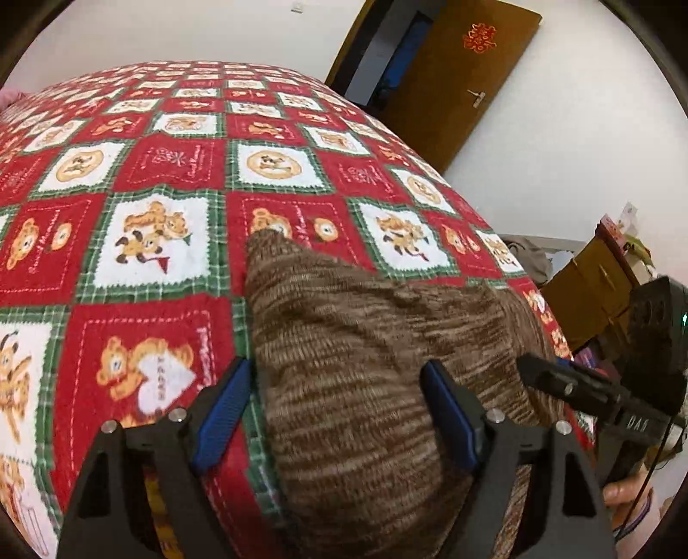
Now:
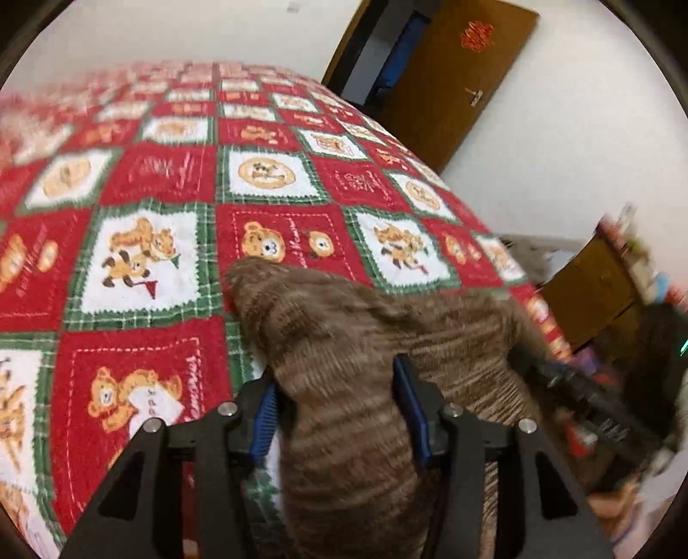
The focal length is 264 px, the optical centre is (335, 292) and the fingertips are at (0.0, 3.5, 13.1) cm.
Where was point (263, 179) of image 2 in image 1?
[270, 170]
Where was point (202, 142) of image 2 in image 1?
[212, 136]
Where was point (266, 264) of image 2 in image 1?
[280, 239]
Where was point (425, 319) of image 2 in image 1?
[431, 305]
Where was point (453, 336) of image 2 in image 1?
[458, 323]
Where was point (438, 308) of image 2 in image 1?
[442, 297]
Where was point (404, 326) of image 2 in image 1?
[413, 309]
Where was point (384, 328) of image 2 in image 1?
[394, 310]
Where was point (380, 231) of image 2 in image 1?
[382, 221]
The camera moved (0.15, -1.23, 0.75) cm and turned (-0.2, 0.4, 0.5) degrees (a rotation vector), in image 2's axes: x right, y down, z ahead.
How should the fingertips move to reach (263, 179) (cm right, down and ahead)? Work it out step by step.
In image 1: (270, 170)
Lens distortion: too large to triangulate
Depth: about 19.7 cm
Right of the camera: about -6.0 cm
Down from the camera: about -9.3 cm
Offset = (right, down, depth) - fingertips = (-6.0, -9.3, 19.7) - (0.0, 3.5, 13.1) = (-6.0, -12.8, 6.6) cm
If I closed now, would that point be between the fingertips? no
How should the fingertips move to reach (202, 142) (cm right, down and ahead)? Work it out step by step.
In image 1: (212, 136)
Lens distortion: too large to triangulate
Depth: about 20.3 cm
Right of the camera: about -13.0 cm
Down from the camera: about -14.6 cm
Offset = (right, down, depth) - fingertips = (-13.0, -14.6, 20.3) - (0.0, 3.5, 13.1) = (-13.0, -18.1, 7.2) cm
If I closed now, would that point be between the fingertips? no
